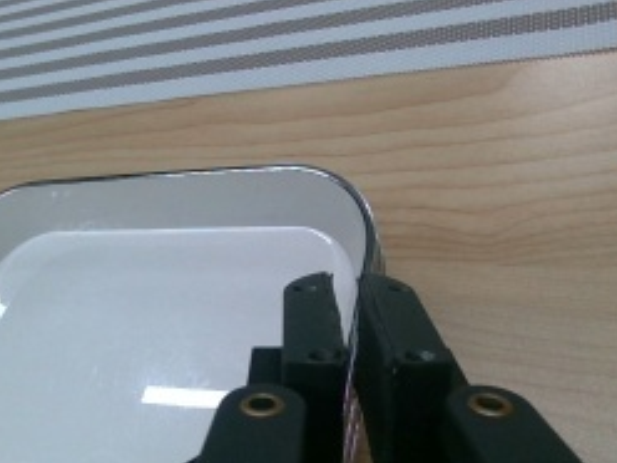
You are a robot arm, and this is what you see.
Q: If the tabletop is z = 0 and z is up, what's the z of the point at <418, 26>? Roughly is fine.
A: ~0mm
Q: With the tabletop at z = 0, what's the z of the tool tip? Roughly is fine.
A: ~35mm
